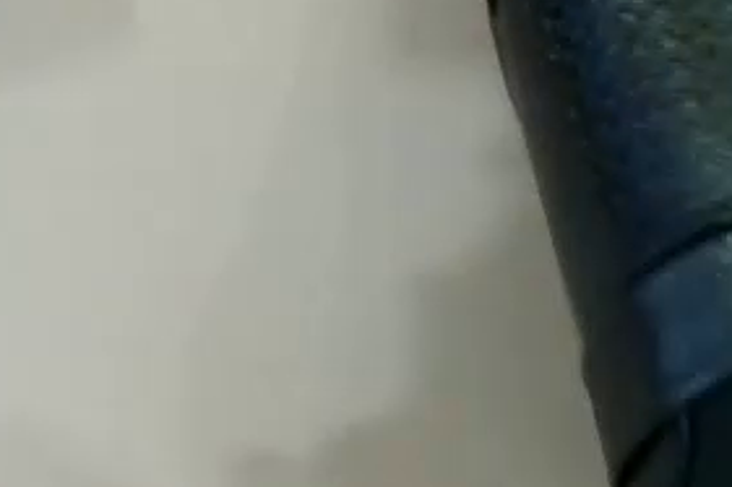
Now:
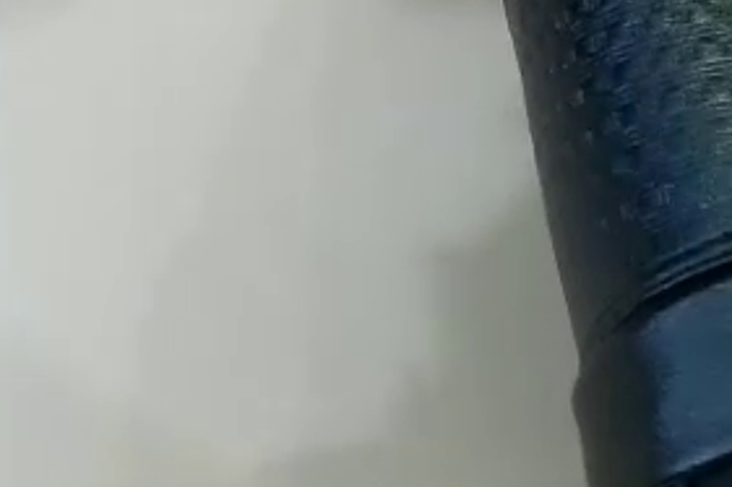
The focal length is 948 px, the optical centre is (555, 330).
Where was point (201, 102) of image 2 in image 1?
[226, 149]
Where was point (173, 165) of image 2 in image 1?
[201, 205]
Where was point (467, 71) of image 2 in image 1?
[461, 113]
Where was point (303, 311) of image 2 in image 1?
[323, 333]
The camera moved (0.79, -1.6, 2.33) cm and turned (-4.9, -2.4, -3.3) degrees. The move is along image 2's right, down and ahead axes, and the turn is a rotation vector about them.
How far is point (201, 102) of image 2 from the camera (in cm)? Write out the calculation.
Same point in image 1: (226, 149)
Lens distortion: too large to triangulate
Depth by eye ≈ 17.2 cm
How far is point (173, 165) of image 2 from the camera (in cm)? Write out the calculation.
Same point in image 1: (201, 205)
Lens distortion: too large to triangulate
Depth by eye ≈ 17.5 cm
